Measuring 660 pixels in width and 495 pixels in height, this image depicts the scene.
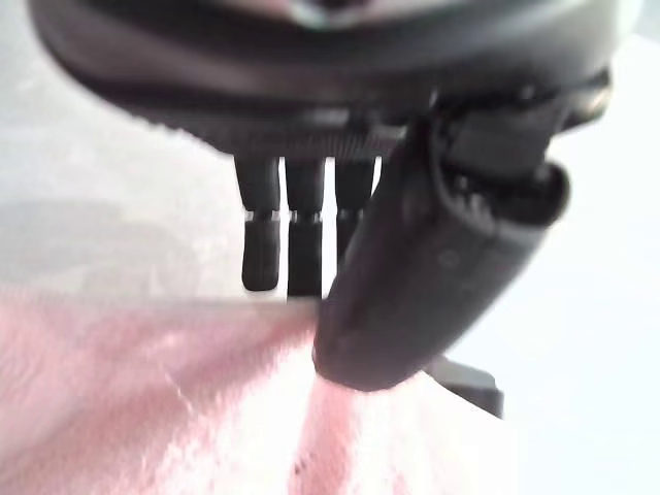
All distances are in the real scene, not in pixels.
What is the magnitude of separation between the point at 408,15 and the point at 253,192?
10.3cm

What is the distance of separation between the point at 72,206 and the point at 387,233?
1.076 feet

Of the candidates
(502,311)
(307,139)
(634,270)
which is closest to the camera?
(307,139)

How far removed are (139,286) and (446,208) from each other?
0.278 metres

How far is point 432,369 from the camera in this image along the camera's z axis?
0.758 feet

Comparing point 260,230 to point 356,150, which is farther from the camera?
point 260,230

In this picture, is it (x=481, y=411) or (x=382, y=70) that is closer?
(x=382, y=70)

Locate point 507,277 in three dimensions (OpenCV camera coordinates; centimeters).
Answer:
(3.0, 0.3, 5.3)

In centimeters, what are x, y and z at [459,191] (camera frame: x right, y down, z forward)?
(2.1, -1.1, 5.2)

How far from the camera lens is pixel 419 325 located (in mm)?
62

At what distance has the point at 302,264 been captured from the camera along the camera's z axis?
0.154 m

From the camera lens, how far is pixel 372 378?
3.02 inches

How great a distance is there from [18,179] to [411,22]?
380 millimetres

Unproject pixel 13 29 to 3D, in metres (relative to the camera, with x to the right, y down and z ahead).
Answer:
(-0.371, -0.269, 0.352)

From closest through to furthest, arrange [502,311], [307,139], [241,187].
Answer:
1. [307,139]
2. [241,187]
3. [502,311]

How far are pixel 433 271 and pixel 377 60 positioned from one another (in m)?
0.035

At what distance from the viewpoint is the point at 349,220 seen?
13.8 centimetres

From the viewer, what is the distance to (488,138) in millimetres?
51

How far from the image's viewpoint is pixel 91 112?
32.2cm

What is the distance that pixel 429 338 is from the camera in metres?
0.064

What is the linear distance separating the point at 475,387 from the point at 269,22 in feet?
0.786

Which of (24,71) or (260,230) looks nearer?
(260,230)

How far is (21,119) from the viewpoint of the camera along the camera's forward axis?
1.004 ft
